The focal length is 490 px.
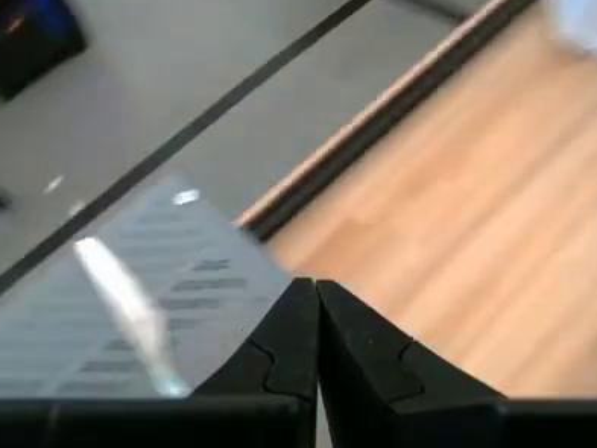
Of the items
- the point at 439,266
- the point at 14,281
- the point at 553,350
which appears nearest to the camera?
the point at 553,350

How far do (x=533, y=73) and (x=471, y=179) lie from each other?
5.69 inches

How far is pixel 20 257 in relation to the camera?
5.261 ft

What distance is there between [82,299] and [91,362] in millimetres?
39

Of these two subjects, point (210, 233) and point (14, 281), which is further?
point (14, 281)

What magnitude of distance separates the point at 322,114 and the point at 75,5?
152.9 centimetres

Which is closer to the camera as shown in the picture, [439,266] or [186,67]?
[439,266]

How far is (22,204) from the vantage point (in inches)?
68.19

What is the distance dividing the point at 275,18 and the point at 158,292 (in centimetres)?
197.4

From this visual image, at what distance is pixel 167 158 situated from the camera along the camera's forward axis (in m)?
1.742

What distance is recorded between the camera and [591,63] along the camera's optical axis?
0.493 meters

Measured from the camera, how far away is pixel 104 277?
28.2 centimetres

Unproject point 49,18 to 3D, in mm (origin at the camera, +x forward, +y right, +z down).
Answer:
(2032, -1069, -880)

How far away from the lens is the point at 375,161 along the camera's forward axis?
0.482 metres

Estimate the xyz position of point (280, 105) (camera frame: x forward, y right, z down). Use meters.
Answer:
(1.782, -0.069, -0.430)

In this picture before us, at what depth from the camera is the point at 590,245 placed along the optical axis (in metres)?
0.401

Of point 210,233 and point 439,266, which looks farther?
point 439,266

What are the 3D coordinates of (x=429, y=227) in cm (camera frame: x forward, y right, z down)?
(43.6, 11.3, 0.3)

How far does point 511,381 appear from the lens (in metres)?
0.360

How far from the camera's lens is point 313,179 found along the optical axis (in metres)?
0.463

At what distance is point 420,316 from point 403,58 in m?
1.572

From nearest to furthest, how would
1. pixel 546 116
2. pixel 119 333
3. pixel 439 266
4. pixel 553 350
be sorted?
1. pixel 119 333
2. pixel 553 350
3. pixel 439 266
4. pixel 546 116

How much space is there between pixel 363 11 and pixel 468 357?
184.7 cm
